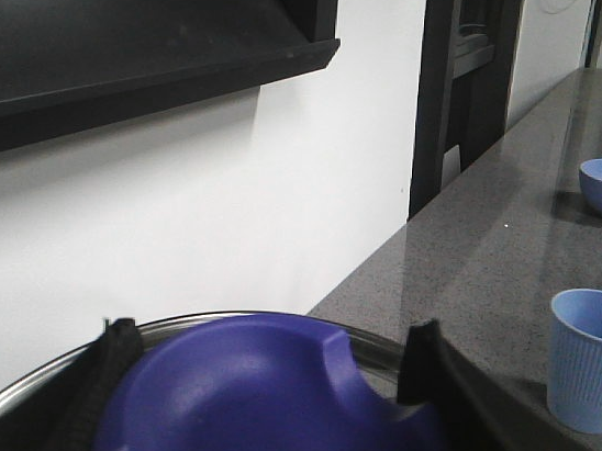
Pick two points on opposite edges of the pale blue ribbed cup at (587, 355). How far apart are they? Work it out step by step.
Actual size ≈ 12.1 cm
Endpoints: (587, 289), (587, 432)
Size in pixels = 432 - 289 = 143 px
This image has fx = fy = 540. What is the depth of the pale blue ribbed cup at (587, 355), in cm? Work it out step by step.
Distance from the camera = focal length · actual size / size in pixels = 540 · 12.1 / 143 = 45.7 cm
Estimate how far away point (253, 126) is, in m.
0.463
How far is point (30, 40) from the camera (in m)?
0.233
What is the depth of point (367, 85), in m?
0.625
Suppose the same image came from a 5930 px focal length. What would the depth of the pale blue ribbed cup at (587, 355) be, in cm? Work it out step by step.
Distance from the camera = focal length · actual size / size in pixels = 5930 · 12.1 / 143 = 501.8 cm
